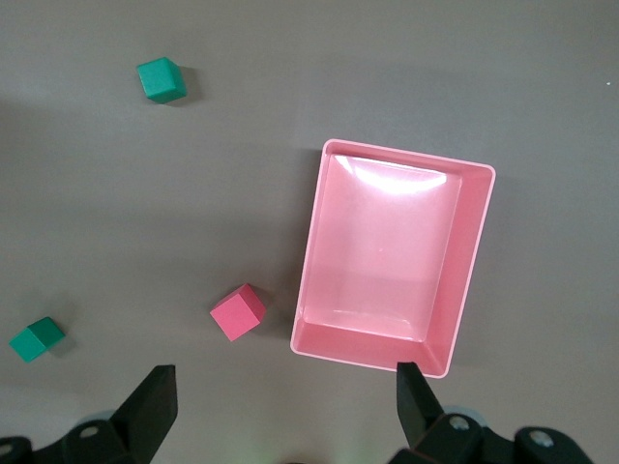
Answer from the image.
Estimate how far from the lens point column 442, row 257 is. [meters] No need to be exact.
Point column 442, row 257 sits about 0.63 meters away.
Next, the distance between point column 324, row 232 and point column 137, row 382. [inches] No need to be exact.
They're about 18 inches apart.
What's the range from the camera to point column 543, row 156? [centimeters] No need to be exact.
Looks like 59 centimeters.
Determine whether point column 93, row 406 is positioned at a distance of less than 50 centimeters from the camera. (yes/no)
No.
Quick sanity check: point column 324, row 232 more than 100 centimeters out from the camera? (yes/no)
No.
